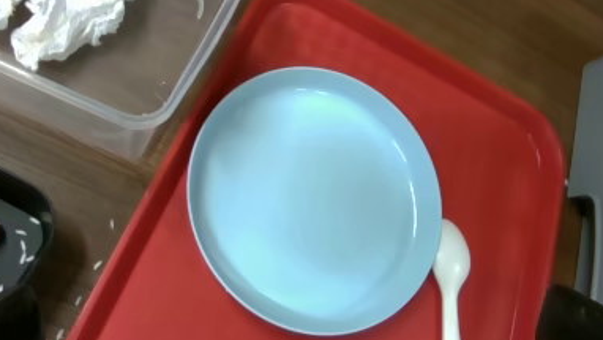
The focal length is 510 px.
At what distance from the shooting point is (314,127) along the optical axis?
15.19 inches

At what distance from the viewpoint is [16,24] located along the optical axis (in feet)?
1.09

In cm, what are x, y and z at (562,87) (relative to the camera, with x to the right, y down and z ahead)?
(25.5, -8.0, 49.6)

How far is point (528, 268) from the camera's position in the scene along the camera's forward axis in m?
0.41

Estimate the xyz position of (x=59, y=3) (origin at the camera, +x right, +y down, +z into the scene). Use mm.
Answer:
(-151, -103, 308)

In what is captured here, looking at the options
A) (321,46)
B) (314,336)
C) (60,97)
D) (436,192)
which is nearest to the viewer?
(60,97)

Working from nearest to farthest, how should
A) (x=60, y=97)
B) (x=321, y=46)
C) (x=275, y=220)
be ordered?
(x=60, y=97) → (x=275, y=220) → (x=321, y=46)

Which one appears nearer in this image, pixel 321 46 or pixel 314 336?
pixel 314 336

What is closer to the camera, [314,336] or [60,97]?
[60,97]

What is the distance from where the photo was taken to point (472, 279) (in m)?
0.40

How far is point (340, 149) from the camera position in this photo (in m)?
0.39

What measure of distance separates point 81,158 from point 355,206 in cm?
19.1

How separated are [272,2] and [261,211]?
170 millimetres

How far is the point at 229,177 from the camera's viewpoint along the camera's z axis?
352mm

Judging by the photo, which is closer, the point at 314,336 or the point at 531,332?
the point at 314,336

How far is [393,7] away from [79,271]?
1.093ft

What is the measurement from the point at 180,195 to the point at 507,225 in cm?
26.2

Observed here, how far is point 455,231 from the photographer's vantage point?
39.5 centimetres

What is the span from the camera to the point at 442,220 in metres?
0.40

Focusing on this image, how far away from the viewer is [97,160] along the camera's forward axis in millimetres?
330

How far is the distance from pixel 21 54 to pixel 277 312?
0.749ft

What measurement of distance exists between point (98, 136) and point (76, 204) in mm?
44

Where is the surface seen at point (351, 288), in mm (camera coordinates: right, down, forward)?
(34, 81, 358)
